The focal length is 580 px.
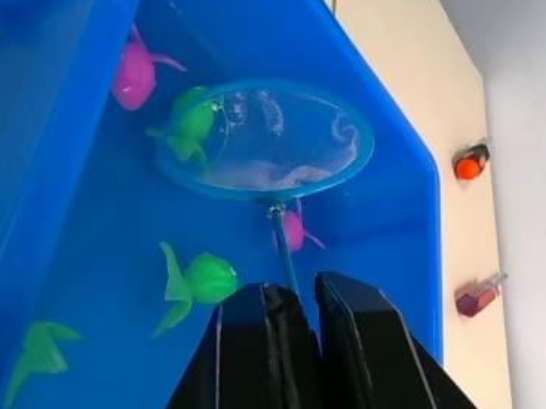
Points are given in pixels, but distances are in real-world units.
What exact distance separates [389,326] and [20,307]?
2.57 inches

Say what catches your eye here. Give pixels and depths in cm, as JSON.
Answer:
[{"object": "green fish", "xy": [189, 125], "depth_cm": 22.5}]

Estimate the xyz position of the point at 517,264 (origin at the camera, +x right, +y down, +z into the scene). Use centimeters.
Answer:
(28.2, 7.0, 67.0)

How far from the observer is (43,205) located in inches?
4.25

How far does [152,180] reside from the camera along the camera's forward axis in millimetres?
228

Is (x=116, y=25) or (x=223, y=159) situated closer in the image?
(x=116, y=25)

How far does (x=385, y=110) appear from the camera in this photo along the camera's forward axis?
0.282m

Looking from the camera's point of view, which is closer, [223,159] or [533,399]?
[223,159]

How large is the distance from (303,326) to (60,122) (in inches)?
2.74

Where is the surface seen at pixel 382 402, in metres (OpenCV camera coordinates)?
(0.012, 0.021, 0.061)

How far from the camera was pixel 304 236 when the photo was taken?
0.313m

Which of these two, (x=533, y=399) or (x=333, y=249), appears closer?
(x=333, y=249)

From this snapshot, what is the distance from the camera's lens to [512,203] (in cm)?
70.4

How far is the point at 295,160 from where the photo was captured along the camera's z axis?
0.746 ft

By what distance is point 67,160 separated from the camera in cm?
11.5

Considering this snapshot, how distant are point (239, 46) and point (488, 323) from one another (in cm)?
45.3

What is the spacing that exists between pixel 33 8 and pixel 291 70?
11.9 centimetres

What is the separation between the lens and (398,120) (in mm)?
289
